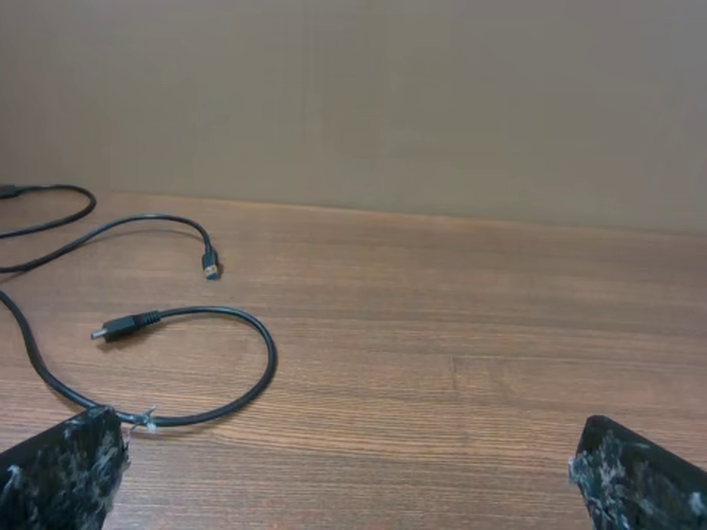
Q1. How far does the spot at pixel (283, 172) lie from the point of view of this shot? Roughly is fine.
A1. 24 inches

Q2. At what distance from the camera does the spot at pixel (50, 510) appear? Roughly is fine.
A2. 3 inches

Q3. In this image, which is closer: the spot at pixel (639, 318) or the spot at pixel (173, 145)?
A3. the spot at pixel (639, 318)

